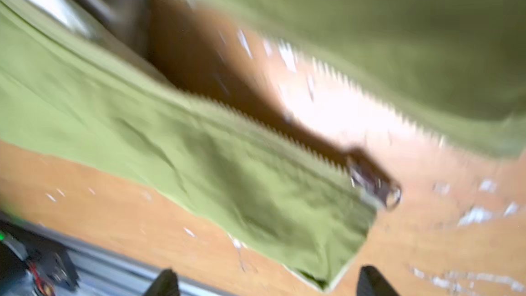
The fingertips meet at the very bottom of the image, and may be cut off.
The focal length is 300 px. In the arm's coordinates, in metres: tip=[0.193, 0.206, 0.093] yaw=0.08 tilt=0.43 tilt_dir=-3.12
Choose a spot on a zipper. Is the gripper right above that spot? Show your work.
Zipper: pixel (342, 169)
Spot straight below the gripper: (328, 140)
Gap right in the image ~ 0.010 m
Gap up in the image ~ -0.014 m
Image right, in the arm's axes = (cos(yaw), sin(yaw)) = (cos(0.08), sin(0.08)) = (0.997, 0.080)
Image up, in the arm's axes = (-sin(yaw), cos(yaw)) = (-0.080, 0.997)
Move = gap right * image right + gap up * image up = 0.010 * (0.997, 0.080) + (-0.014) * (-0.080, 0.997) = (0.011, -0.013) m
New position = tip + move = (0.193, 0.206) + (0.011, -0.013) = (0.204, 0.193) m
Distance to move = sqrt(0.011**2 + (-0.013)**2) = 0.017 m
Lined up (within 0.02 m)? 0.017 < 0.02, so yes
